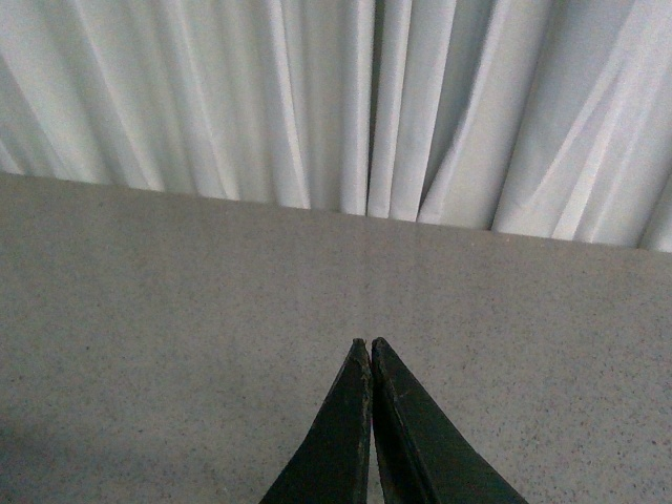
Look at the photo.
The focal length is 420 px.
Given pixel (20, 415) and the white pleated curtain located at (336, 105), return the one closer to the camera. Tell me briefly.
Pixel (20, 415), it seems.
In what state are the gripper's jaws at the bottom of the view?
Almost fully closed
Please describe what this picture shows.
The picture shows a bare, grey speckled surface with a white pleated curtain hanging behind it and two dark, pointed gripper jaws in the foreground.
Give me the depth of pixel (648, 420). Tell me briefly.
Looks like 332 millimeters.
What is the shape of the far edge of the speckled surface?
The far edge is a straight line.
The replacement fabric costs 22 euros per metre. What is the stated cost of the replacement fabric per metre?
22 euros
